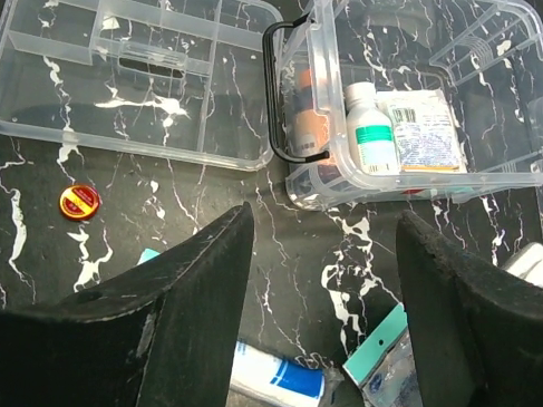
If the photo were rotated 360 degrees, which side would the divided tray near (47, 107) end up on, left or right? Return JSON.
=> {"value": "left"}
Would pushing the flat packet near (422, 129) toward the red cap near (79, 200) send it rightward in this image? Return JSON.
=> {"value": "no"}
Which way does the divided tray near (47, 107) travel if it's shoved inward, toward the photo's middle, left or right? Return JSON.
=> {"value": "right"}
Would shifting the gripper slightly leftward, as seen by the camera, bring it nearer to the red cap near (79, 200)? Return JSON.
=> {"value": "yes"}
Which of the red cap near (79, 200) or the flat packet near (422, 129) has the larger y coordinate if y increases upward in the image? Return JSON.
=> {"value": "the flat packet"}
